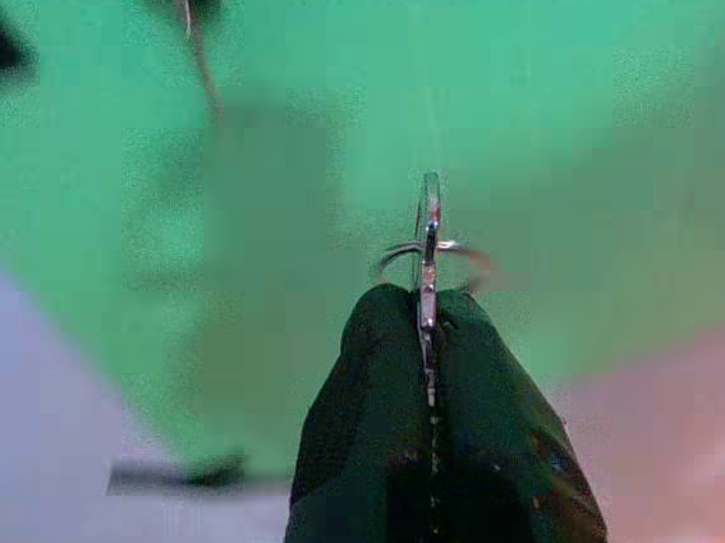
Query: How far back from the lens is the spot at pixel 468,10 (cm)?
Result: 16.5 centimetres
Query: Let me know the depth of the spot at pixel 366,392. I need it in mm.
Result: 68 millimetres
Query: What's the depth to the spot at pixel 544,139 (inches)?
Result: 8.0 inches
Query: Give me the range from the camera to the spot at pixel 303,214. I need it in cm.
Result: 19.7 centimetres
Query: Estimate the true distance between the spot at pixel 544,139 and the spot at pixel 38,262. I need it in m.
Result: 0.192 metres
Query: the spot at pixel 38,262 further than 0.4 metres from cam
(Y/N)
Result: N
